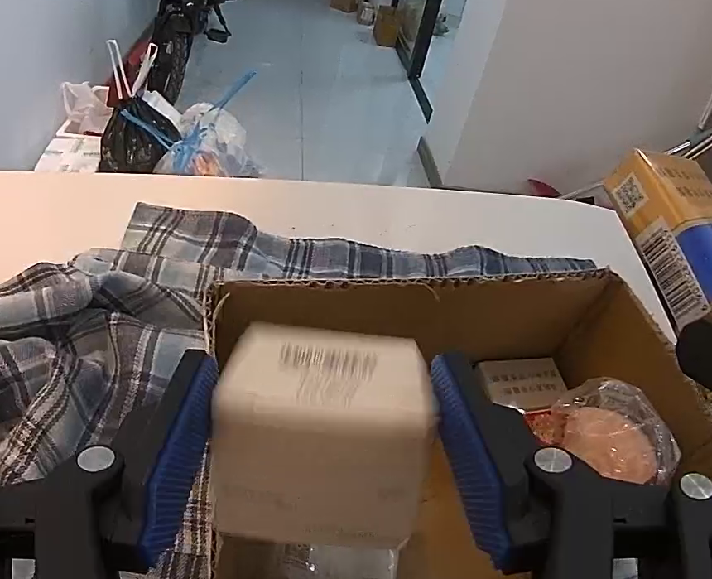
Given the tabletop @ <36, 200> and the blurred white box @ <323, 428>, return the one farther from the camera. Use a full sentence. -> Out of the tabletop @ <36, 200> and the blurred white box @ <323, 428>, the one further from the camera is the tabletop.
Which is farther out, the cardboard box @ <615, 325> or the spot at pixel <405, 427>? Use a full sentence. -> Depth comparison of the cardboard box @ <615, 325> and the spot at pixel <405, 427>: the farther is the cardboard box @ <615, 325>.
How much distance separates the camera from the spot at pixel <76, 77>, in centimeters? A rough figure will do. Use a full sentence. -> The camera depth at the spot at pixel <76, 77> is 136cm.
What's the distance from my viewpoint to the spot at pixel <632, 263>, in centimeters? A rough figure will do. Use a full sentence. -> The distance between the camera and the spot at pixel <632, 263> comes out to 43cm.
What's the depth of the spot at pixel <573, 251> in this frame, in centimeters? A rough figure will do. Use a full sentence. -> Judging by eye, the spot at pixel <573, 251> is 42cm from the camera.
